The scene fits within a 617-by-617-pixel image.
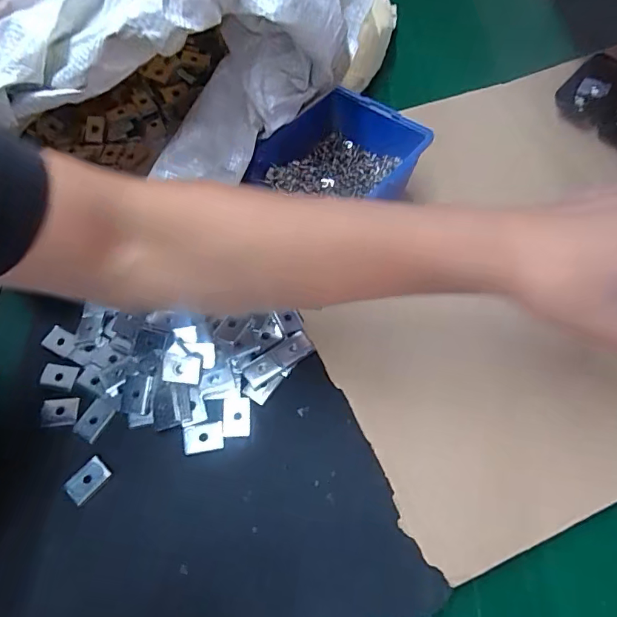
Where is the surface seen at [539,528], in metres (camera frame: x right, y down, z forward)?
(0.146, 0.139, 0.293)

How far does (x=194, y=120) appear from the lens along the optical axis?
370 mm

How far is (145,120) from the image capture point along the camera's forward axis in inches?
19.22

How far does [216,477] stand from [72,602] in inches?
4.51

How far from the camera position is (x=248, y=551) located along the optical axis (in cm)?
29.7

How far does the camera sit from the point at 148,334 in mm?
360

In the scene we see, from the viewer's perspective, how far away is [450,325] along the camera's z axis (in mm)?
373

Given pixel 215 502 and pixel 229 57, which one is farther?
pixel 229 57

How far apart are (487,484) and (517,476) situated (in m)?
0.021

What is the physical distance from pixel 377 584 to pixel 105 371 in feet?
0.802

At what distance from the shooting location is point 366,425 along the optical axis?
0.330m

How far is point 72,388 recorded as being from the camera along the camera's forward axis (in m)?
0.358

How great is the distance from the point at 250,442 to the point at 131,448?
8.5cm

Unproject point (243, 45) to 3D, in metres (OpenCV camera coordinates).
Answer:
(-0.048, -0.196, 0.343)

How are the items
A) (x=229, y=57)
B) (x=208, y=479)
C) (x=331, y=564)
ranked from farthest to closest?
(x=229, y=57) → (x=208, y=479) → (x=331, y=564)

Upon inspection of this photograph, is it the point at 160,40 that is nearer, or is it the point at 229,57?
the point at 160,40

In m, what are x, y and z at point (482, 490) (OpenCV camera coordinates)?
(0.115, 0.120, 0.306)

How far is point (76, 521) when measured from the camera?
0.315m

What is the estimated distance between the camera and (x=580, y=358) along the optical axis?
34.2 centimetres

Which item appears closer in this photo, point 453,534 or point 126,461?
point 453,534

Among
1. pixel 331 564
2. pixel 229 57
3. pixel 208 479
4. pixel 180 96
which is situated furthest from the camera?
pixel 180 96

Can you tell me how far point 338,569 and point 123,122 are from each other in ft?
1.514

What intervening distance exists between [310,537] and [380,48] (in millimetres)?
481
